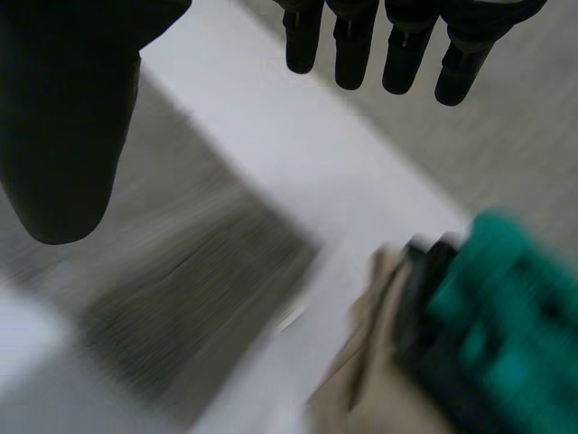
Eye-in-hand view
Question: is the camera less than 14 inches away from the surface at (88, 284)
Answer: Yes

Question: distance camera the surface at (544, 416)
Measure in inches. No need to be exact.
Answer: About 7 inches

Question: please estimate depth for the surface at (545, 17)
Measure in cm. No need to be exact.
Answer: About 48 centimeters

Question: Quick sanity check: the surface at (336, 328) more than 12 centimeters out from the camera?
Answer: Yes

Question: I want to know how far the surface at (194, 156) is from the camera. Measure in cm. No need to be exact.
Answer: About 32 centimeters

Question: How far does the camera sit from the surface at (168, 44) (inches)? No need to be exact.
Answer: About 16 inches

